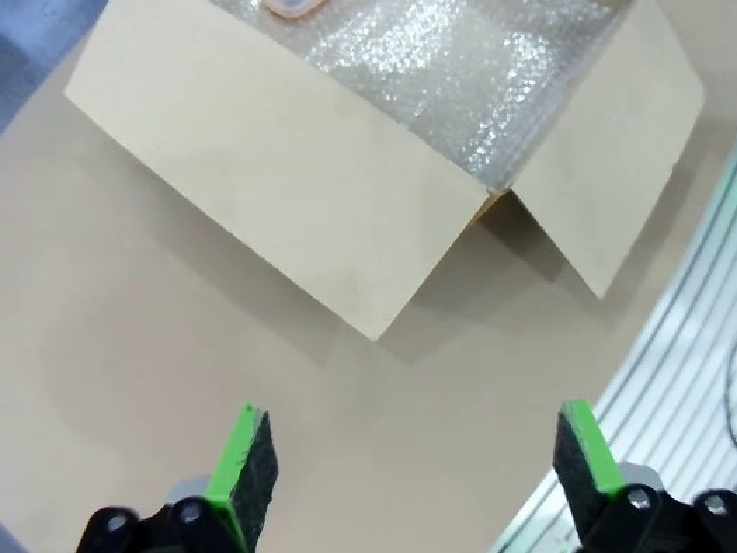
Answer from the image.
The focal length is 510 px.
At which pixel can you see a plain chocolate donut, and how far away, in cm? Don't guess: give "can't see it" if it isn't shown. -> can't see it
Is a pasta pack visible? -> No.
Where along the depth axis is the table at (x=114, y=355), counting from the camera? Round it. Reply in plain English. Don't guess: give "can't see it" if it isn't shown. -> 38 centimetres.
